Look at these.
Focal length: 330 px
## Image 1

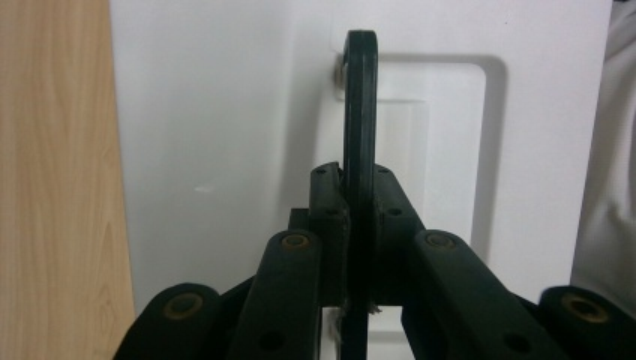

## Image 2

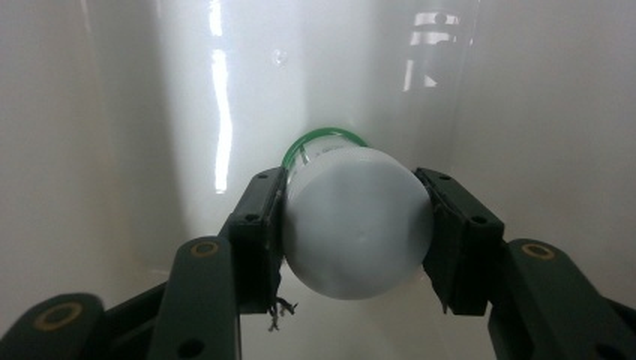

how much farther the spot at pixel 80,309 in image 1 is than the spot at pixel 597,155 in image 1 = 2.1 inches
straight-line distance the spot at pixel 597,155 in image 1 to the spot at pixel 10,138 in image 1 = 24.6 inches
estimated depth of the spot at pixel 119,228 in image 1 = 14.5 inches
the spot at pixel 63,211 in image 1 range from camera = 14.4 inches
